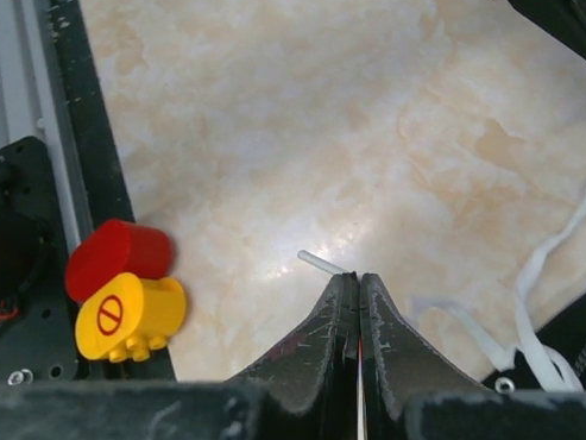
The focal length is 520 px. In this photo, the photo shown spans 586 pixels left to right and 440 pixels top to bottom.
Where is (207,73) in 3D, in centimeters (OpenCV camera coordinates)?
(-6.5, -11.4, 41.4)

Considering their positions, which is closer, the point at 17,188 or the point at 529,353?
the point at 529,353

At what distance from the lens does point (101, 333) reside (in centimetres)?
32.5

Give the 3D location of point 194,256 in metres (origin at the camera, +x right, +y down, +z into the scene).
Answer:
(-0.063, 0.024, 0.354)

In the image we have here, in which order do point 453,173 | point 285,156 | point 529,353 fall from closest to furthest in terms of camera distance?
point 529,353 → point 453,173 → point 285,156

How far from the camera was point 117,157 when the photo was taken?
41.2 centimetres

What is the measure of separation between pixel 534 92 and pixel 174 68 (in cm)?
27.6

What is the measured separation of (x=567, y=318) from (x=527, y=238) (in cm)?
6.2

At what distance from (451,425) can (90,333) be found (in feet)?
1.086

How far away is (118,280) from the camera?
32.6 cm

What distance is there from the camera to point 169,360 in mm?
333

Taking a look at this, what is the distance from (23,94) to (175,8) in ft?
0.471

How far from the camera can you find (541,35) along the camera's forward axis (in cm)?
33.6

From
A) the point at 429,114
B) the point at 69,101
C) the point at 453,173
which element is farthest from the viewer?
the point at 69,101

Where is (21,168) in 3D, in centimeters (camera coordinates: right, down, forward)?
(-19.9, -3.9, 41.6)

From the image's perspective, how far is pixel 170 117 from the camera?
16.06 inches

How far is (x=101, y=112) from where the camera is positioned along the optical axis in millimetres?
439

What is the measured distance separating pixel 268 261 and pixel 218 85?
15.3 cm

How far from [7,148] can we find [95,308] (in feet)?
0.573

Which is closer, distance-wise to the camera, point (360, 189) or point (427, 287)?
point (427, 287)

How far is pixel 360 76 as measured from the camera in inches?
14.51

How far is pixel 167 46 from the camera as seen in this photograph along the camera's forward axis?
1.435 feet
